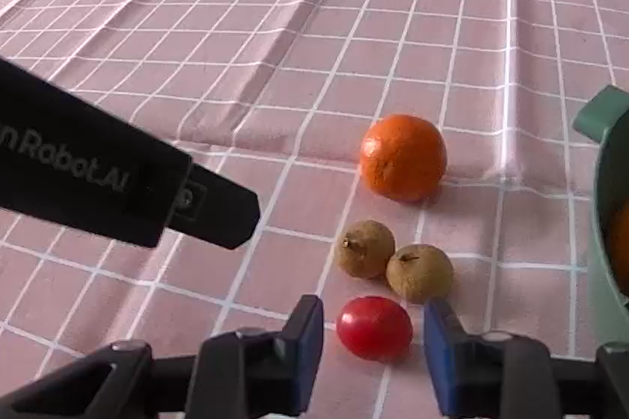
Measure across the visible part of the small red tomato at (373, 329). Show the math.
Actual size ≈ 2.7 cm
Edge pixels: (369, 361), (379, 296)
Size in the image = √((379 − 369)² + (361 − 296)²) = 66 px
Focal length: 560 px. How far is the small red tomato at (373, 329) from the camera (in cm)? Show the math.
Depth = focal length × actual size ÷ size in the image = 560 × 2.7 ÷ 66 = 22.9 cm
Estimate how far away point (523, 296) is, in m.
0.241
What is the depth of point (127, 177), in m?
0.082
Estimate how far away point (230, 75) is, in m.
0.373
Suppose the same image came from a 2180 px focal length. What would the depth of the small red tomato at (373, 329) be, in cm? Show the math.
Depth = focal length × actual size ÷ size in the image = 2180 × 2.7 ÷ 66 = 89.2 cm
